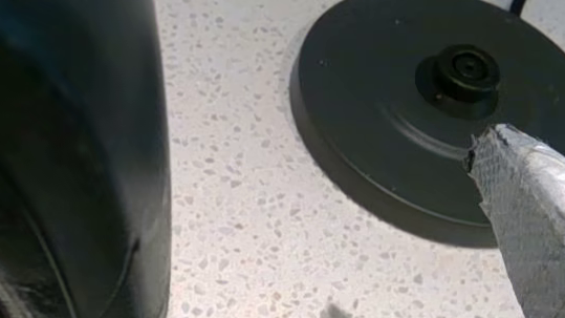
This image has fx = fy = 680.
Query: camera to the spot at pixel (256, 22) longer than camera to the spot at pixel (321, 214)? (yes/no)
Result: Yes
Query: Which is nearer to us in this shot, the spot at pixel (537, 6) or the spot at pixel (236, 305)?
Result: The spot at pixel (236, 305)
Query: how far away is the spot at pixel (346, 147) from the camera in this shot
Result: 11.5 inches
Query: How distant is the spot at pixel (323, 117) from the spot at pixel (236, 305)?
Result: 3.7 inches
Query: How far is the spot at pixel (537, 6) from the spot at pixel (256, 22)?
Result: 6.5 inches
